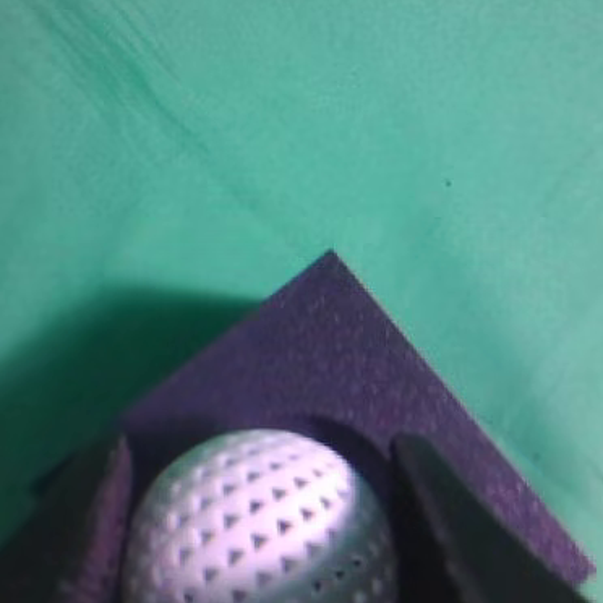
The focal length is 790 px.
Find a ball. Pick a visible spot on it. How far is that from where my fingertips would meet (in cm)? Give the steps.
Where the fingertips would meet: pixel (255, 432), depth ≈ 12.1 cm
Ball: pixel (263, 563), depth ≈ 10.0 cm
Forward = object depth − fingertip depth = 10.0 − 12.1 = -2.1 cm
Right of the fingertips ≈ 0.1 cm
Down from the fingertips ≈ 1.2 cm
Distance = √(forward² + right² + down²) = √((-2.1)² + 0.1² + 1.2²) = 2.4 cm
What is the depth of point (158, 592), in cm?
9.9
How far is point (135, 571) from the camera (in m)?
0.10
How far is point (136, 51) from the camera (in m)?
0.28
